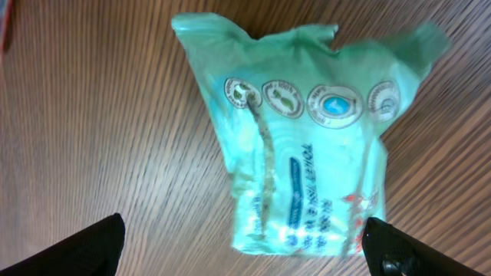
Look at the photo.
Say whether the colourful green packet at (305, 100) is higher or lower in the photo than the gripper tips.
higher
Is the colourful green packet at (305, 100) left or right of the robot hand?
right
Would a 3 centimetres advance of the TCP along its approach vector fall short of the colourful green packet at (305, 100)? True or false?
false
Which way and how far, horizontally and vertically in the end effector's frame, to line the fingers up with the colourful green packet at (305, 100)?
right: 2.2 centimetres / up: 4.6 centimetres
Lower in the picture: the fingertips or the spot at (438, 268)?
the spot at (438, 268)
